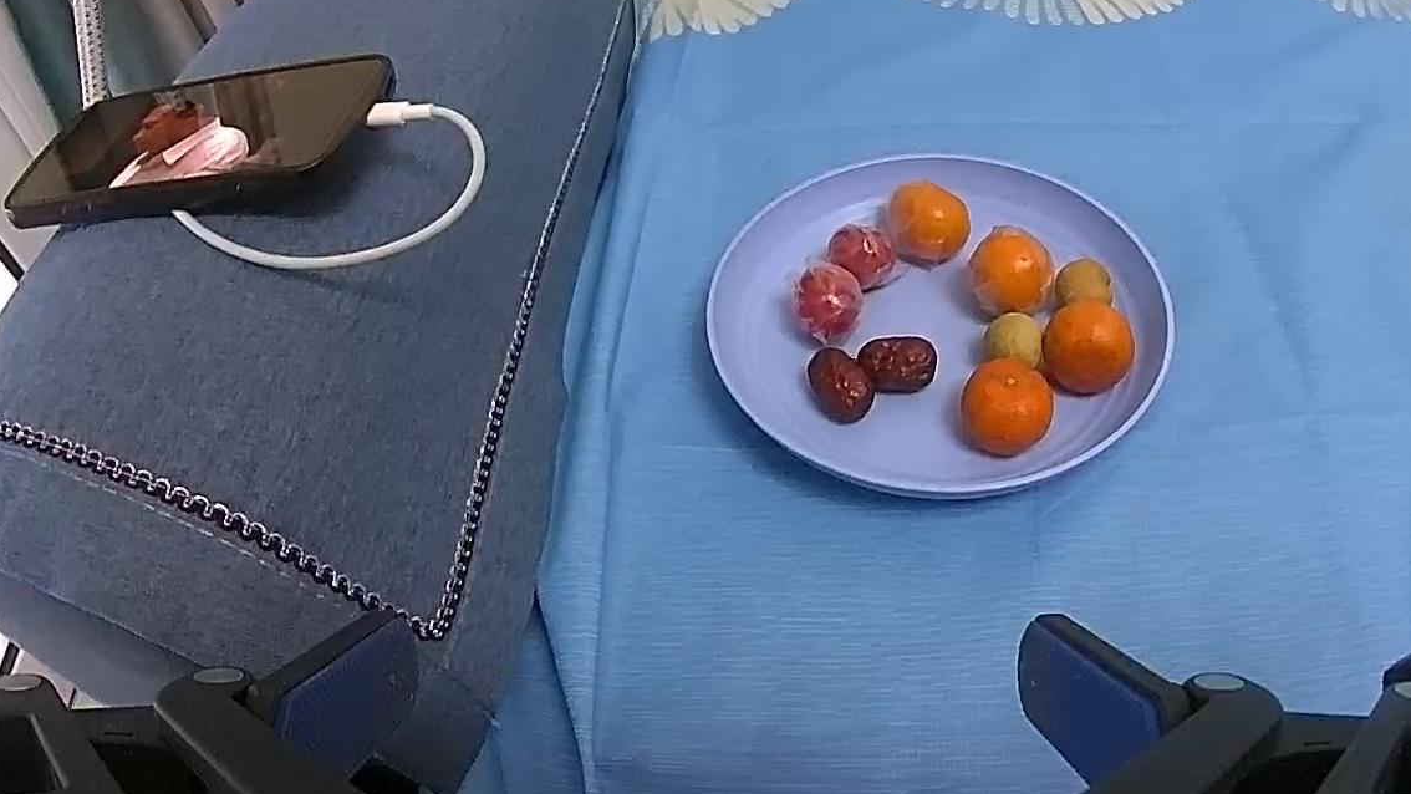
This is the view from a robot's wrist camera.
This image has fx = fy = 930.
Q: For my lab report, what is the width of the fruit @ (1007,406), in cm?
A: 3.7 cm
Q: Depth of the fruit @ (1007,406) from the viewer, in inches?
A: 13.4 in
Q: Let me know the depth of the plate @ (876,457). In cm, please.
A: 36.2 cm
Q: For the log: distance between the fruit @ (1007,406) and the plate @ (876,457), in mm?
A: 56 mm
